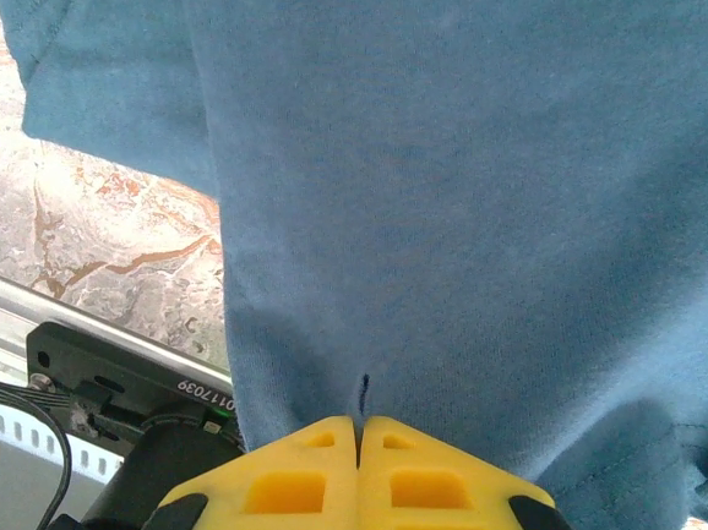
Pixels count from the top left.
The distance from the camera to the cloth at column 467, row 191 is 5.6 in.
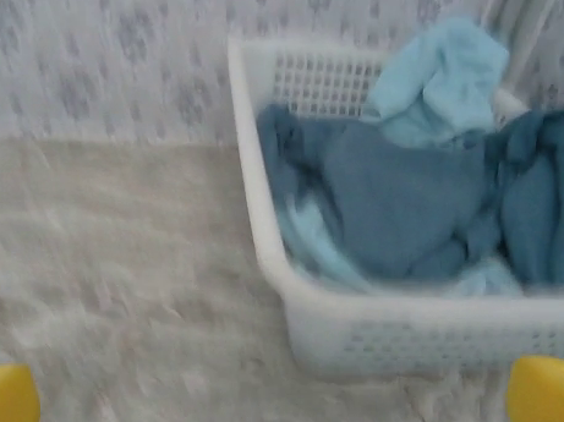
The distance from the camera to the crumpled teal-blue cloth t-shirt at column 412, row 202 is 12.6 in.
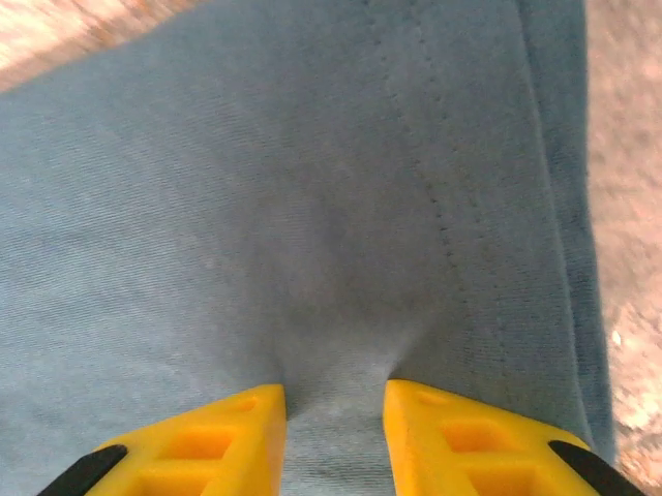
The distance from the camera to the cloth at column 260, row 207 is 3.3 in.
